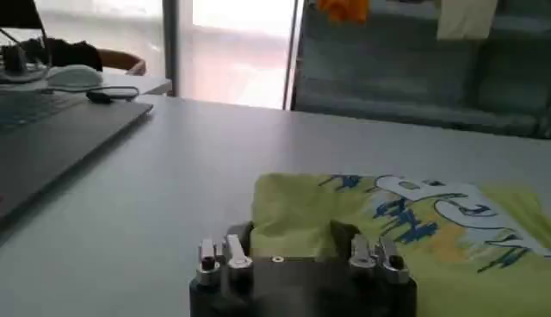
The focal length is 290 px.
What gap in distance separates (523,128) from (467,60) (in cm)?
46.2

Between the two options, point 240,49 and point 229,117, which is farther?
point 240,49

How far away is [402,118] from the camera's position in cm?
132.1

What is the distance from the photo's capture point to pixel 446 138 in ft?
1.836

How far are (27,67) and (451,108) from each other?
143.1cm

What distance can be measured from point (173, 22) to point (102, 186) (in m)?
1.574

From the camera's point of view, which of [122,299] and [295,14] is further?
[295,14]

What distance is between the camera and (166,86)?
73.6cm

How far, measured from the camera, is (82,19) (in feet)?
5.230

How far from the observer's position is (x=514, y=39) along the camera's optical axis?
131.0 cm

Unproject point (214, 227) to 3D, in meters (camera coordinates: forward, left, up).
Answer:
(0.229, 0.050, -0.053)

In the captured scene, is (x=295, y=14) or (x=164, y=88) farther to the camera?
(x=295, y=14)

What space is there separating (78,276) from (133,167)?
15.2 centimetres

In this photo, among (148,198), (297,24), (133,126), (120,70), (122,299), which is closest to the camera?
(122,299)

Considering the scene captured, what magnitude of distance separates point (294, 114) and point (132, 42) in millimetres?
1483

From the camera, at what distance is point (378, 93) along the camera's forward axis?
51.78 inches

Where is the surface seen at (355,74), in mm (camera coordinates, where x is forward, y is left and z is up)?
(1432, -397, 442)

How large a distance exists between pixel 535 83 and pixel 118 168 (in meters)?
1.882

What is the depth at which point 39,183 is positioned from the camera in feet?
0.767

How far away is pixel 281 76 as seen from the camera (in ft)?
5.344

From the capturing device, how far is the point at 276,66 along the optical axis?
1612mm

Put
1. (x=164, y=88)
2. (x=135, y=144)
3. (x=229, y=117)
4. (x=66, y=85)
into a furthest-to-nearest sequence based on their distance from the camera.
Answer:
(x=164, y=88), (x=66, y=85), (x=229, y=117), (x=135, y=144)

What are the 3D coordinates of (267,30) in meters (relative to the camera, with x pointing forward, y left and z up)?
(1.539, 0.050, 0.714)
